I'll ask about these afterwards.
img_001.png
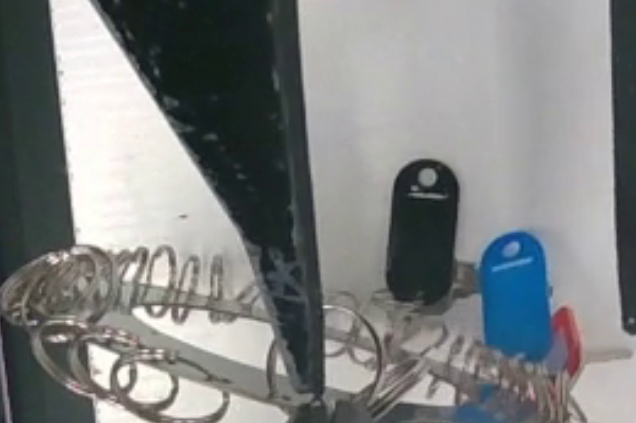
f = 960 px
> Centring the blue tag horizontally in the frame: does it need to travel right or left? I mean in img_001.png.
left
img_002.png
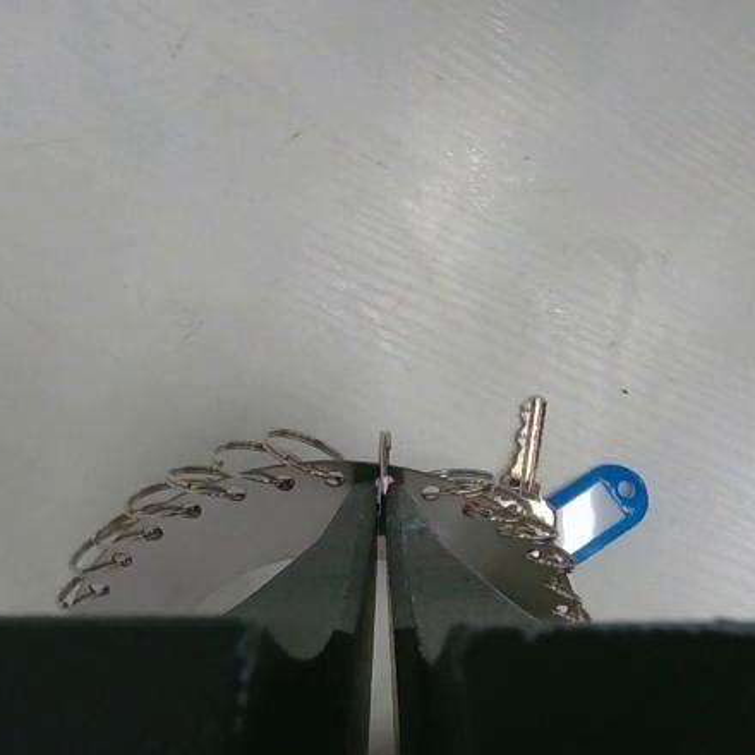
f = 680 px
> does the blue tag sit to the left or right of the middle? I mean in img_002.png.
right
